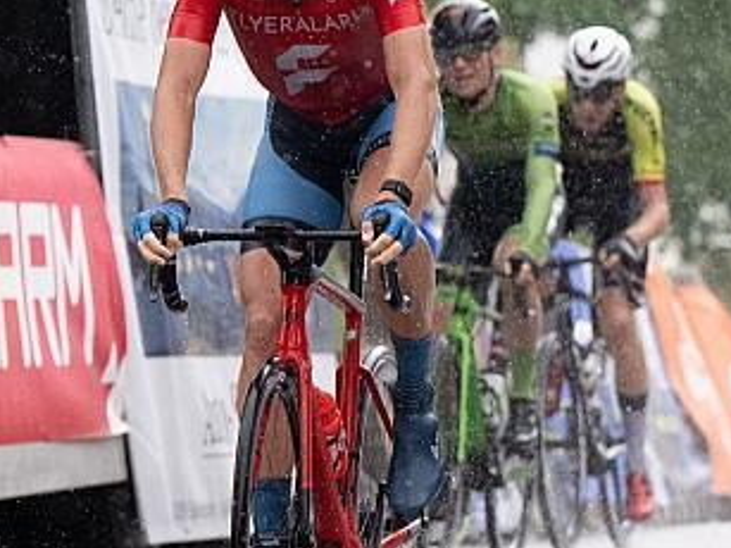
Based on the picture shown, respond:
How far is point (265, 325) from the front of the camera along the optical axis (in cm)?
865

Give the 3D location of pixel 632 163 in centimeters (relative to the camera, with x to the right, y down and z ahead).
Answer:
(109, -45, 1559)

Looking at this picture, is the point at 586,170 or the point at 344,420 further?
the point at 586,170

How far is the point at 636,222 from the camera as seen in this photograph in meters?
15.6

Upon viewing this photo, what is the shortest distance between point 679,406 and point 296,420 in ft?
52.2

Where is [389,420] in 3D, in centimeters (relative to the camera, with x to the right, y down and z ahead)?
(6, 35, 921)

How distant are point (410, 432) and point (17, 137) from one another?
199 inches

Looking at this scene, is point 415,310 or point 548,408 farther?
point 548,408

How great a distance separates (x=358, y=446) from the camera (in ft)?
29.2

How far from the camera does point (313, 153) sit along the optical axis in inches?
362

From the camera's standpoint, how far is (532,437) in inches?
572

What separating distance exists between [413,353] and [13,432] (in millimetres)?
3985

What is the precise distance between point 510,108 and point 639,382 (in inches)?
91.9

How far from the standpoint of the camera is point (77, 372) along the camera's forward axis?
1363cm

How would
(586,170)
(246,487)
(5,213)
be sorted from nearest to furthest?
(246,487) < (5,213) < (586,170)

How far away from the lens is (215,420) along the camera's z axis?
48.9ft

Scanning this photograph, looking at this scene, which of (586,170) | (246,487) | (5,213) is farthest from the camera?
(586,170)

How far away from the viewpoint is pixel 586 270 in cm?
1664

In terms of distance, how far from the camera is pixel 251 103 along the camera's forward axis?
15527 millimetres

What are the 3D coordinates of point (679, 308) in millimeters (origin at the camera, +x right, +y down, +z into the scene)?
(2083, 229, 25242)

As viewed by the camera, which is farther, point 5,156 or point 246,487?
point 5,156

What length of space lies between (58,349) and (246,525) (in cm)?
552

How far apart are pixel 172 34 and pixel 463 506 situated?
567 centimetres
